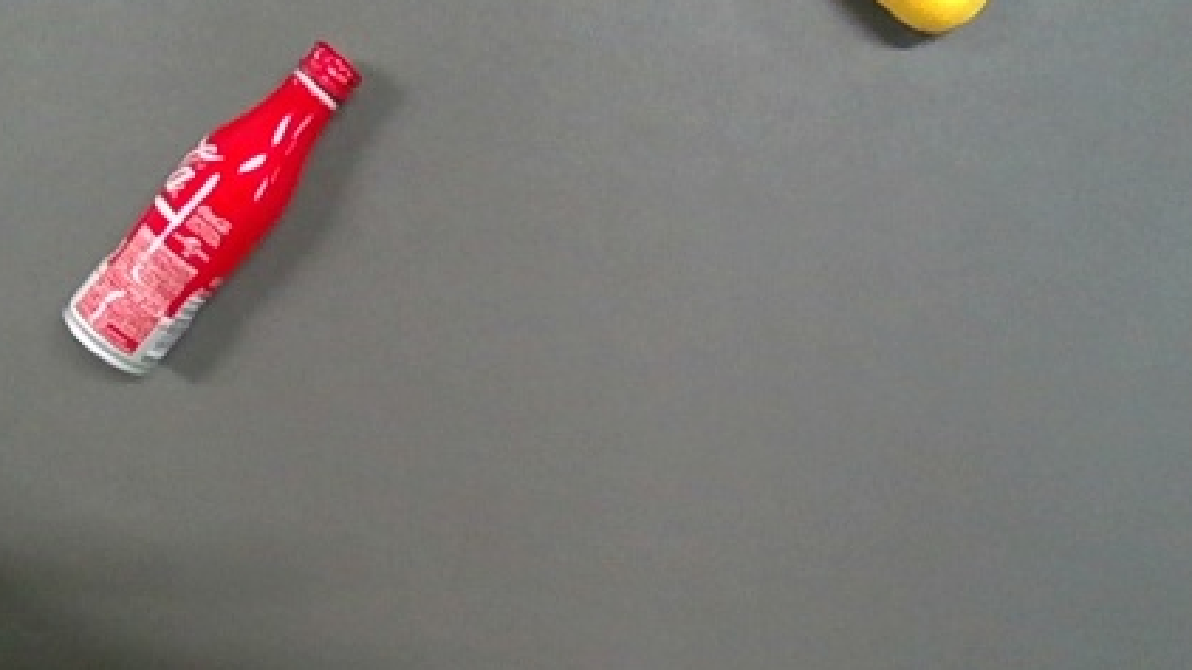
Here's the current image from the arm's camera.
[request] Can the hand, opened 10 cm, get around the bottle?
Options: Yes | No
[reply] Yes
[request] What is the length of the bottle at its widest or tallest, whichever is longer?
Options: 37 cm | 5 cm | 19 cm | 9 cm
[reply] 19 cm
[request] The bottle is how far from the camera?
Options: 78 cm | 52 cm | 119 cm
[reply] 52 cm
